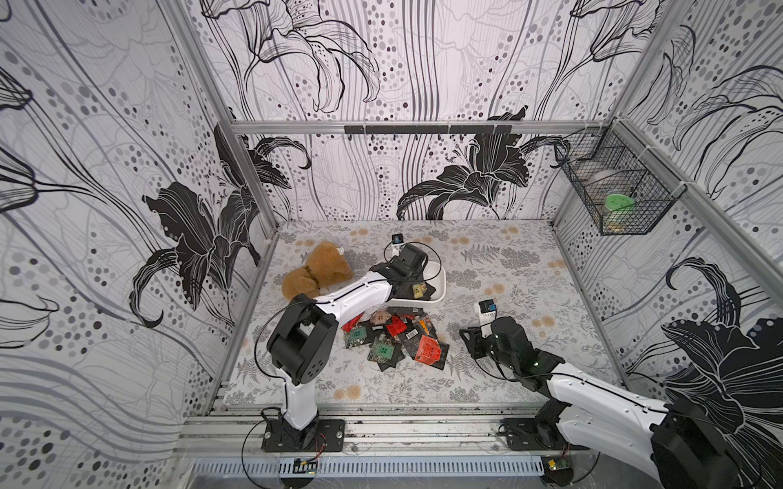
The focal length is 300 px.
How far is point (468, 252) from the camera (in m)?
1.140
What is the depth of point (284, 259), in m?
1.129
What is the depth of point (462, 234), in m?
1.202
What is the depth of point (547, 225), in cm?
123.9
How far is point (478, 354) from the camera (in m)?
0.759
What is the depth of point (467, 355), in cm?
88.6
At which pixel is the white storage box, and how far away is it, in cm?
(434, 272), 107.7 cm
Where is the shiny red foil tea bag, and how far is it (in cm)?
(351, 323), 93.1 cm
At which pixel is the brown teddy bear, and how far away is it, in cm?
(327, 265), 96.9 cm
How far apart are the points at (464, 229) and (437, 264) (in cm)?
28.3
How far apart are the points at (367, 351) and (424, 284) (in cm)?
28.9
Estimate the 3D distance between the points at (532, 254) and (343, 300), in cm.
85.3
